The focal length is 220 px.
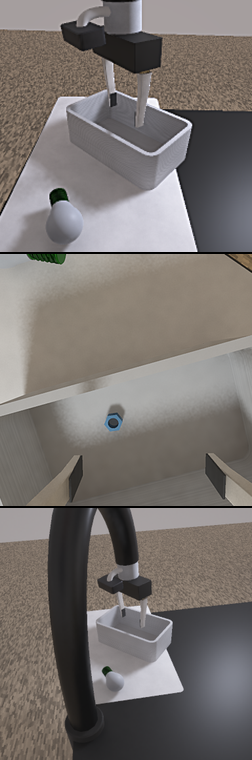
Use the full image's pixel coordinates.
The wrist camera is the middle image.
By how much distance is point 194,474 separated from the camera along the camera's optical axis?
0.221 meters

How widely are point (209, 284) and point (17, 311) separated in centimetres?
19.0

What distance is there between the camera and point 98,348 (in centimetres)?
21.9

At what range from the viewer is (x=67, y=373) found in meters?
0.224

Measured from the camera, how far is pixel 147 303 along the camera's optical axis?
0.694 ft

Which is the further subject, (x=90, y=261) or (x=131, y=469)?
(x=131, y=469)

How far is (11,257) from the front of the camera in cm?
18.2

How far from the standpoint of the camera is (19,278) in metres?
0.214

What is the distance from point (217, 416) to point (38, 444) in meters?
0.186

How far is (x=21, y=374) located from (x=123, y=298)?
0.421ft

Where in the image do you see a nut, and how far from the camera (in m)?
[111, 427], 0.220 m

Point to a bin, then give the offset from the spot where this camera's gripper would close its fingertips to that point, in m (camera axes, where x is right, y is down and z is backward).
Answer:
(153,430), offset (0.015, -0.007, -0.074)

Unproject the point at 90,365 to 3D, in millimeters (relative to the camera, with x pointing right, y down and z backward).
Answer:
(-35, -14, -222)

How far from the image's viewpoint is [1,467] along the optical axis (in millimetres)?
168

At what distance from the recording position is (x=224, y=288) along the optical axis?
0.206 m

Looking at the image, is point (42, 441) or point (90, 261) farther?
point (42, 441)

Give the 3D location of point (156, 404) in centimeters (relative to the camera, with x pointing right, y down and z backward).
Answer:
(3.1, 2.5, -22.0)

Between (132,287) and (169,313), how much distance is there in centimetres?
4.4
